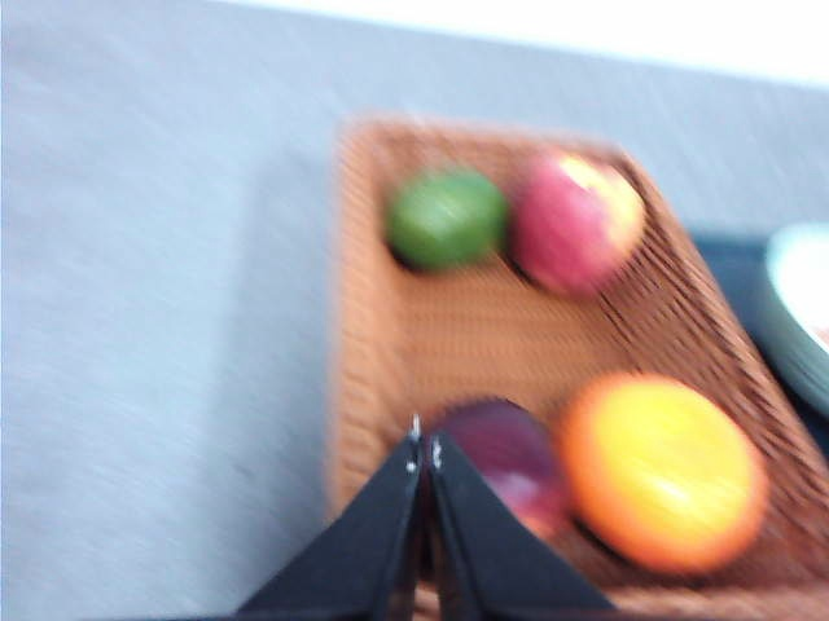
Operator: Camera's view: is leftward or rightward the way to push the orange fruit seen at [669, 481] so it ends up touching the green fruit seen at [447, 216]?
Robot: leftward
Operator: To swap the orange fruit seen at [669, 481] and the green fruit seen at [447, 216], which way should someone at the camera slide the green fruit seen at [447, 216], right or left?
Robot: right
